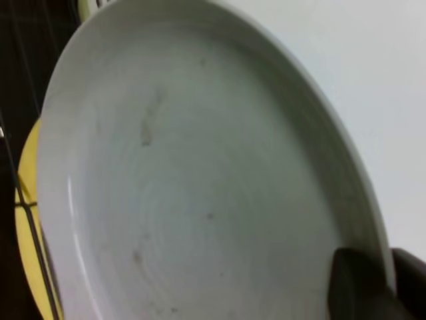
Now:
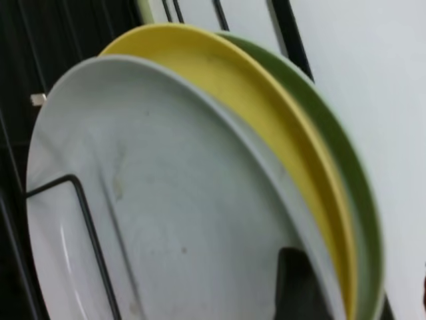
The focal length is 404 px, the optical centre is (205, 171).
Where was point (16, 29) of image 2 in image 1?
out of view
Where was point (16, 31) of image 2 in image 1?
out of view
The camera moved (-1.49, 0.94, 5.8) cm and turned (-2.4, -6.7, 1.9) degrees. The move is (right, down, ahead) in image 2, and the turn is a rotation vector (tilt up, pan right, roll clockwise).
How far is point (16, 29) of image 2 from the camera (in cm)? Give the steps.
Same point in image 1: out of view, so can't triangulate
Depth by eye ≈ 27.3 cm
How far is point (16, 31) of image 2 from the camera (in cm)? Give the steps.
Same point in image 1: out of view, so can't triangulate
Depth by eye ≈ 27.3 cm
